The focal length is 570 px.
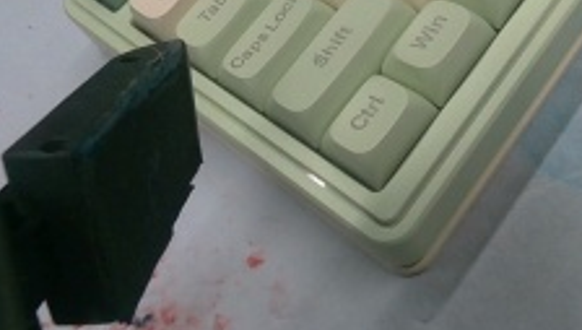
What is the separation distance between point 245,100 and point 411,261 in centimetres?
5.7

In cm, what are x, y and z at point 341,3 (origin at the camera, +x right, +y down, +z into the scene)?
(1.3, -4.1, 14.1)

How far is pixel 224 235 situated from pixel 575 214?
0.09 m

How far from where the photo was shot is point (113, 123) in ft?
0.27

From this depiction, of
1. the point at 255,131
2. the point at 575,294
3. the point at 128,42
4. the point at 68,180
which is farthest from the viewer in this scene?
the point at 128,42

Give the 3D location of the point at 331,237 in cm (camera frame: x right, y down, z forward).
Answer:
(1.1, 1.8, 14.6)

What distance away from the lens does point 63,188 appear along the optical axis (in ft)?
0.25

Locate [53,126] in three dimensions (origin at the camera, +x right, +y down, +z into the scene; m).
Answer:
(-0.032, -0.006, 0.081)

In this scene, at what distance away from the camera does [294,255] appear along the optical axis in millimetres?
149

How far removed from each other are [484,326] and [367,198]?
38 mm

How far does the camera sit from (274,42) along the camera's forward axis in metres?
0.14

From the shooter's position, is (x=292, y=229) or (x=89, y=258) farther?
(x=292, y=229)

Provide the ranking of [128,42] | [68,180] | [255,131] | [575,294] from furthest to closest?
[128,42] > [255,131] > [575,294] > [68,180]

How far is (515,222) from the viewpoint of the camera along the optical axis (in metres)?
0.13

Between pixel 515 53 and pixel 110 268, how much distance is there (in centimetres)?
9.2

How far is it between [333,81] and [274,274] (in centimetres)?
5.3

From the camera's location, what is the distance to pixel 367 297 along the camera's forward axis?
0.14m

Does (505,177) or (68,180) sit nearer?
(68,180)

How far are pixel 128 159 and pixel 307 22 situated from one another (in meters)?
0.07

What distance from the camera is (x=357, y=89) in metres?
0.13

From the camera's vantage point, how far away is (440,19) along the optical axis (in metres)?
0.12

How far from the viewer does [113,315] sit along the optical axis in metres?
0.08

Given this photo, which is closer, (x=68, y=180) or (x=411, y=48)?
(x=68, y=180)
